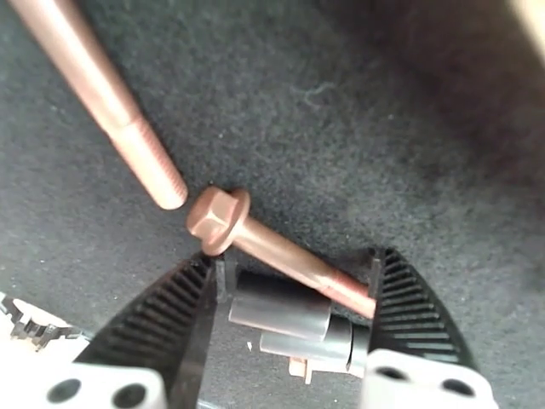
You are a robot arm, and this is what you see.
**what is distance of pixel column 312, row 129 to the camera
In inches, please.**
That's 3.7in.

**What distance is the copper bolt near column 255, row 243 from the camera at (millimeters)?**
Estimated at 119mm.

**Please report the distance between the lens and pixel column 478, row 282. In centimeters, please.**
Somewhere near 11.7cm.

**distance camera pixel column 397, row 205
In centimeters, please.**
Looks like 10.5cm.

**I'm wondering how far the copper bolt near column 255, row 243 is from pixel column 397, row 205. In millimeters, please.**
About 43mm, straight-line.

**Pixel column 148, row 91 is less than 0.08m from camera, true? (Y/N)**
N

